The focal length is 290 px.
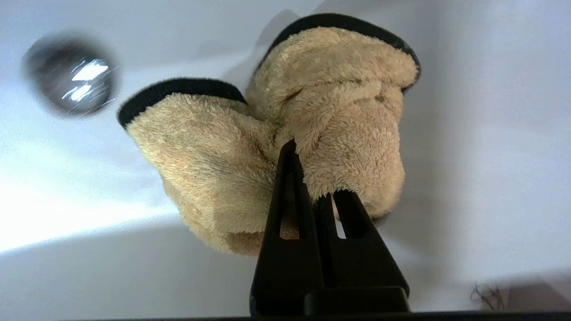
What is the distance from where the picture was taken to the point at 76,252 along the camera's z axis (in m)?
0.297

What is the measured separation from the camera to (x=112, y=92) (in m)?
0.254
